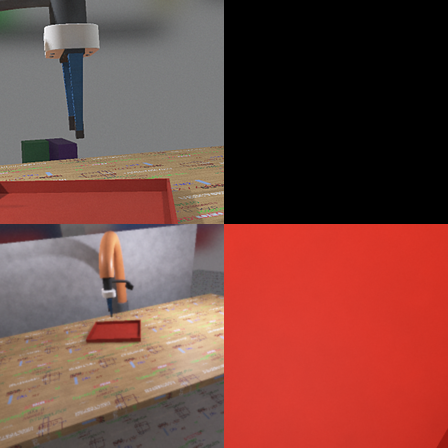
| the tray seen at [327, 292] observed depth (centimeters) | 22.3 |
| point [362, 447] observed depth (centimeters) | 27.7 |
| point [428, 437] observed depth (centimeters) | 27.9 |
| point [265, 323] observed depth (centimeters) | 22.6 |
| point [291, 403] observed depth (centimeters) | 25.3 |
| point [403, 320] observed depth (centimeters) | 23.7 |
